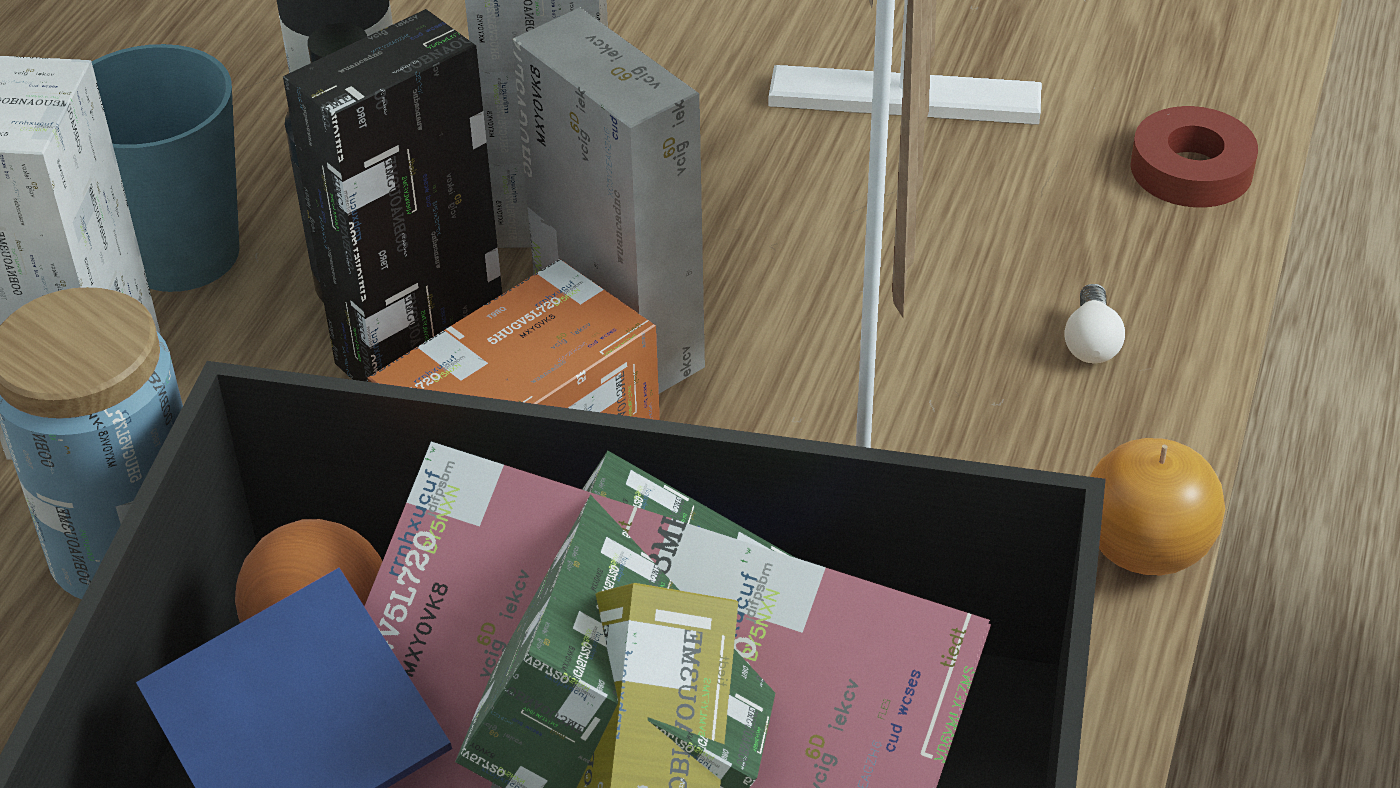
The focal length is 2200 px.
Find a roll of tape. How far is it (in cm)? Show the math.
Position in the image: (1190, 174)
Edge pixels: (1133, 146), (1254, 166)
Size in pixels = sqrt((1254 - 1133)**2 + (166 - 146)**2) = 123 px
Physical size ~ 6.8 cm
Distance = focal length * physical size / size in pixels = 2200 * 6.8 / 123 = 121.6 cm
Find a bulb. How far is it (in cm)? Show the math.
Position in the image: (1094, 327)
Edge pixels: (1080, 307), (1109, 359)
Size in pixels = sqrt((1109 - 1080)**2 + (359 - 307)**2) = 60 px
Physical size ~ 3.1 cm
Distance = focal length * physical size / size in pixels = 2200 * 3.1 / 60 = 113.7 cm
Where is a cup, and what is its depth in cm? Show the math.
Position in the image: (178, 169)
Edge pixels: (154, 44), (214, 280)
Size in pixels = sqrt((214 - 154)**2 + (280 - 44)**2) = 244 px
Physical size ~ 13.1 cm
Distance = focal length * physical size / size in pixels = 2200 * 13.1 / 244 = 118.1 cm
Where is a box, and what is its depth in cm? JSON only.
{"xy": [615, 176], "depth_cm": 104.3}
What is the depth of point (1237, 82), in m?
1.323
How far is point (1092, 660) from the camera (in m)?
1.009
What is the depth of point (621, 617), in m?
0.822
